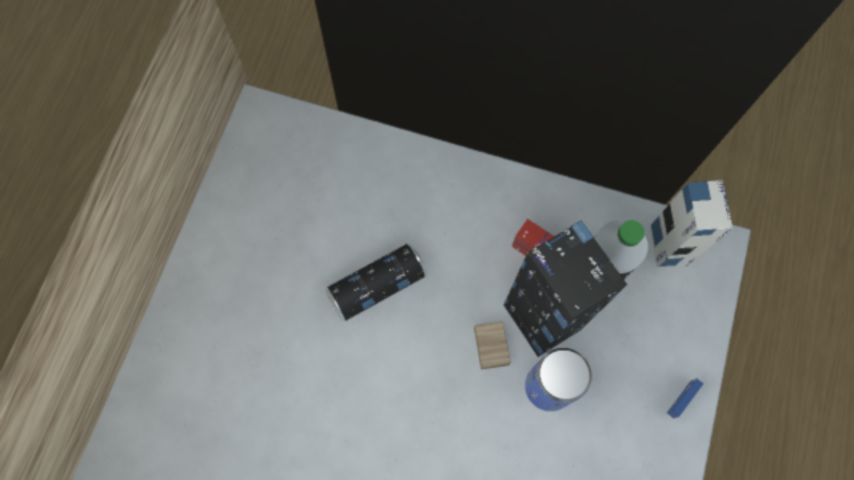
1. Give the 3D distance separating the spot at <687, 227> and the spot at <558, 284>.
About 10 inches
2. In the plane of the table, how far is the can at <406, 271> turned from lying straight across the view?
About 30 degrees
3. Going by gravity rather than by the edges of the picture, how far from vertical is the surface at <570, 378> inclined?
About 90 degrees
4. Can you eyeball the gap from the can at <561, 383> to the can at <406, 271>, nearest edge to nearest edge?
About 7 inches
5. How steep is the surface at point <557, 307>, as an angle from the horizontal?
About 89 degrees
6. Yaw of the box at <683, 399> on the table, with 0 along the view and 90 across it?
About 39 degrees
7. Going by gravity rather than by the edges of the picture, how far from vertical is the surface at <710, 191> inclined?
About 90 degrees
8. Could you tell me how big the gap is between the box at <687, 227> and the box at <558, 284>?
About 6 inches
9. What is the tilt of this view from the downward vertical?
About 18 degrees
